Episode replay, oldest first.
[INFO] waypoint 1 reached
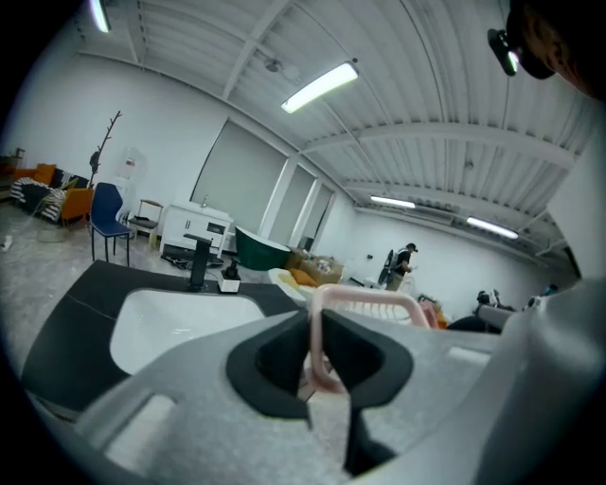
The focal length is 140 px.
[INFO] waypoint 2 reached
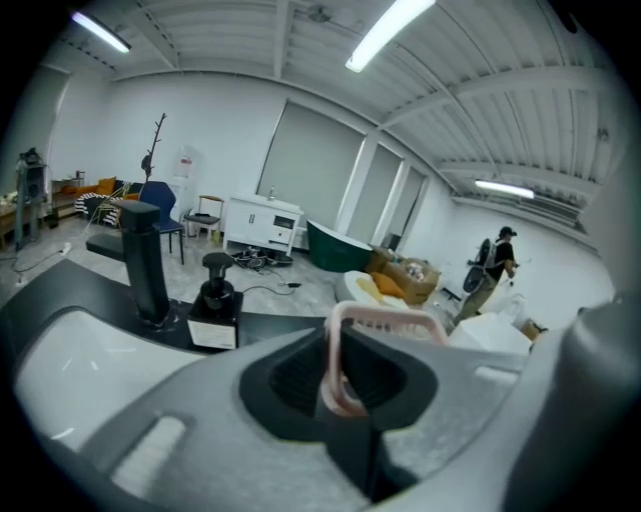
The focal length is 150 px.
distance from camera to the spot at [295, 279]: 1.8 m
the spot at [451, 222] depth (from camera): 3.5 m
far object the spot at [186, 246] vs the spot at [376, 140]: the spot at [376, 140]
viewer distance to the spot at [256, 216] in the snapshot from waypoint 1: 3.0 m
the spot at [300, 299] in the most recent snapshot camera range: 1.5 m
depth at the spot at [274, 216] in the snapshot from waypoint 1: 3.2 m
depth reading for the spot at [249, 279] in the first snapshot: 2.1 m
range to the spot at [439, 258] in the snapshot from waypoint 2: 3.7 m
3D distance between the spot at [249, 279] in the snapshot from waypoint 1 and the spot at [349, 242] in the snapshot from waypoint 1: 3.9 m
